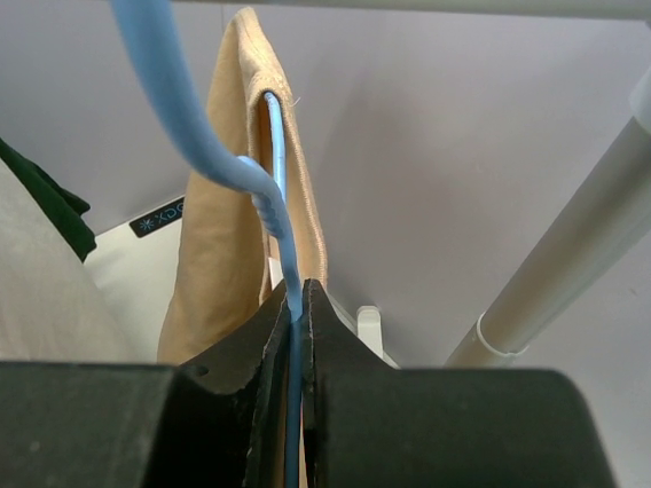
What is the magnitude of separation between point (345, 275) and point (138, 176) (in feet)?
1.048

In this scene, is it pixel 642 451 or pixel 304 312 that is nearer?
pixel 304 312

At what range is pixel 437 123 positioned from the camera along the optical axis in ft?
1.197

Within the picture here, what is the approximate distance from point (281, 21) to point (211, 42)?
4.85 inches

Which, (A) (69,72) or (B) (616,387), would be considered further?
(A) (69,72)

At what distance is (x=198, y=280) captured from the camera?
19.7 cm

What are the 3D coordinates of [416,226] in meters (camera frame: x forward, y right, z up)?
(0.445, 0.090, 0.018)

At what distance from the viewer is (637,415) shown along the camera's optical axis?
1.124 ft

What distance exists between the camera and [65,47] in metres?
0.445

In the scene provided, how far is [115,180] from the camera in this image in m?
0.598

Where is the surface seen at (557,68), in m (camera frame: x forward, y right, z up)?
(0.272, 0.141, 0.107)

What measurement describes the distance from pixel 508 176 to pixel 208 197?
9.44 inches

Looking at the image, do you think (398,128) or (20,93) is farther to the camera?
(20,93)

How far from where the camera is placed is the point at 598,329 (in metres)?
0.334

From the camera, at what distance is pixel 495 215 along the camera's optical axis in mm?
362

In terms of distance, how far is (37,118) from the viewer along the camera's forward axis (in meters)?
0.475

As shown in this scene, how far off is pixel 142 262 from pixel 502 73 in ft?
1.652
